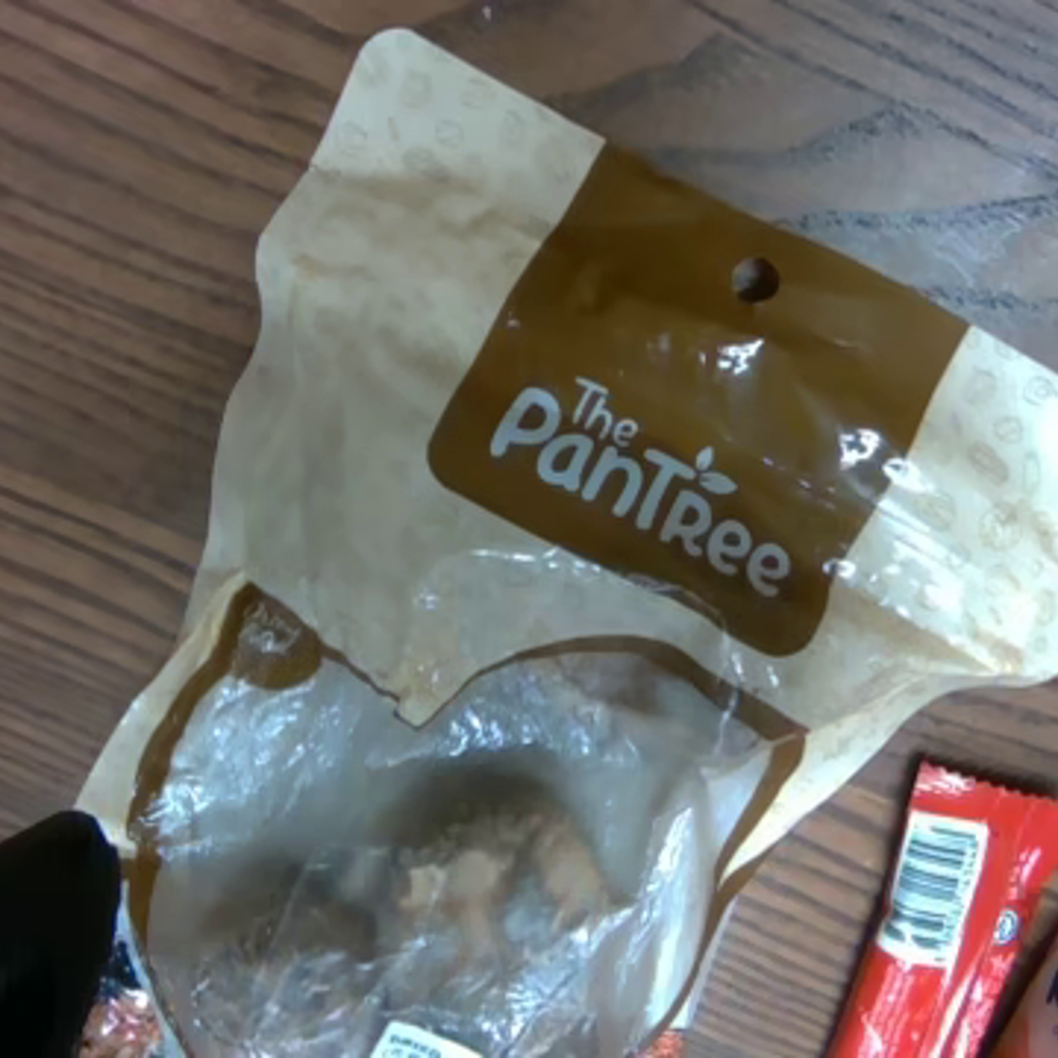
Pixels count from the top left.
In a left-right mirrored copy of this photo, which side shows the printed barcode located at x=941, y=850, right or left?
Left.
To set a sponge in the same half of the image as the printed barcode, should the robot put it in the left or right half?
Right.
